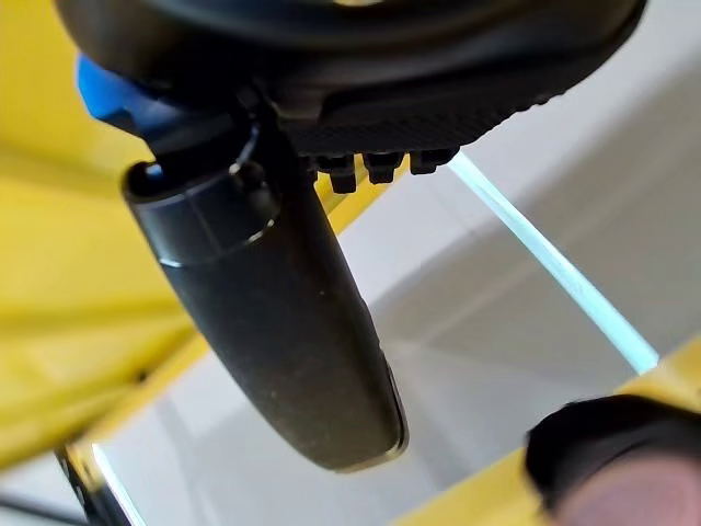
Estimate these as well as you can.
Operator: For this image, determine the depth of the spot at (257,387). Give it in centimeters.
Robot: approximately 7.1 cm
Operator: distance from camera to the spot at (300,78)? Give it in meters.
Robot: approximately 0.053 m
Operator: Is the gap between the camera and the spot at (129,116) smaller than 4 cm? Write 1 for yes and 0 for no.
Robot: 0
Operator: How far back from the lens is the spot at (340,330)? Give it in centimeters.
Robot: approximately 7.0 cm
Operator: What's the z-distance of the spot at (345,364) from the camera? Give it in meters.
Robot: approximately 0.073 m
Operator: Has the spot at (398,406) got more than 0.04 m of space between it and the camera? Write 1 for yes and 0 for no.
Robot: 1
